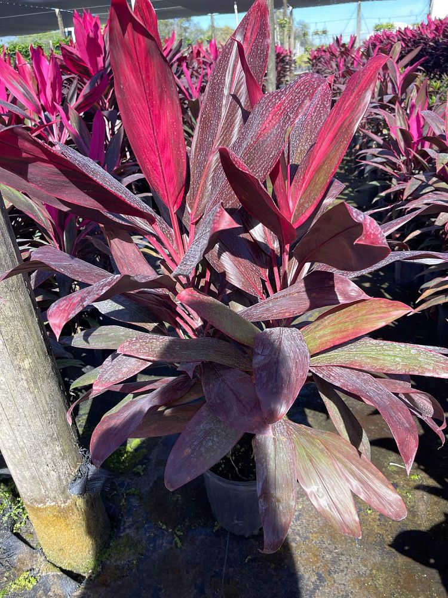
I need the width of the magenta leaf at pixel (275,484). (in cm)
6.5
What's the real length of the black plastic nursery pot at pixel (235,490), longest dimension, in cm?
22.6
Report the longest visible dimension of the burgundy leaf at pixel (336,138). (in cm)
29.2
What's the depth to the magenta leaf at pixel (275,484), in cm?
99.6
